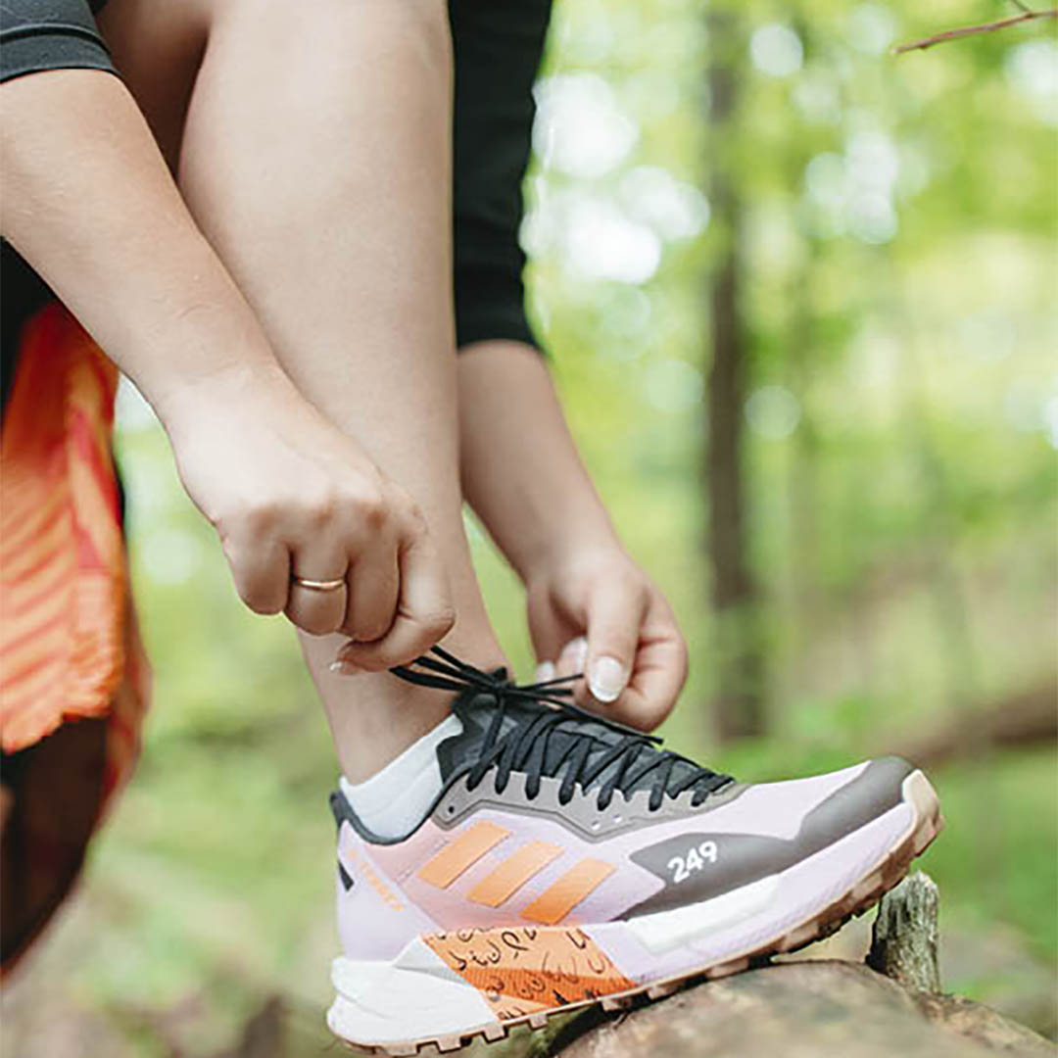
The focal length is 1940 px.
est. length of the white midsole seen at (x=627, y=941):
10.2in
